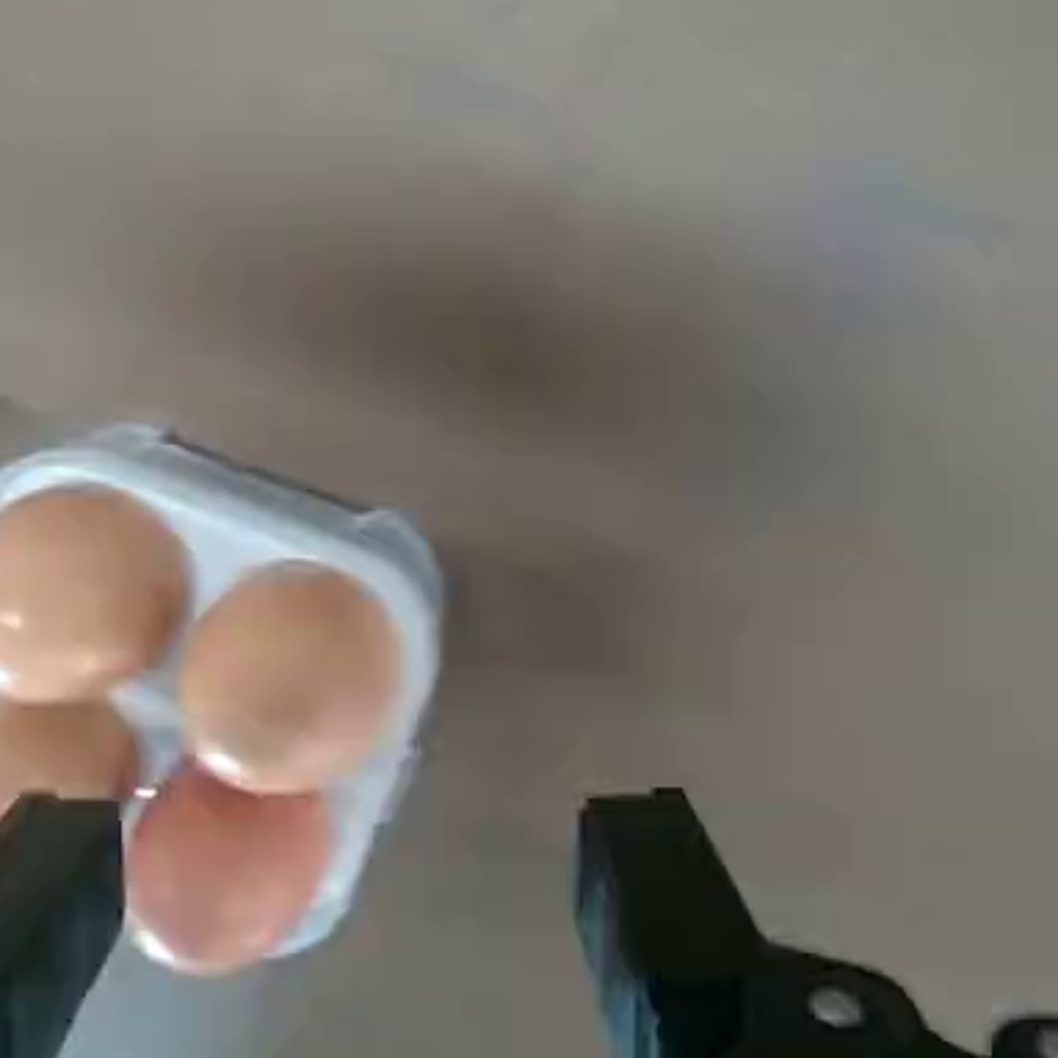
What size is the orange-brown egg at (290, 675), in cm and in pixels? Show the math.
Real size ≈ 4.5 cm
Opposite edges: (290, 564), (290, 791)
Size in the image = 791 - 564 = 227 px
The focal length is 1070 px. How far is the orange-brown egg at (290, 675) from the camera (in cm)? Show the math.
Distance = focal length * real size / size in the image = 1070 * 4.5 / 227 = 21.2 cm
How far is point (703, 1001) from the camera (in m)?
0.093
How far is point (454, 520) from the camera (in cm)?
24.6
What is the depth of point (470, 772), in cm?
26.3
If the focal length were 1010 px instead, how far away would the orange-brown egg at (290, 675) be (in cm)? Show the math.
Distance = focal length * real size / size in the image = 1010 * 4.5 / 227 = 20.0 cm
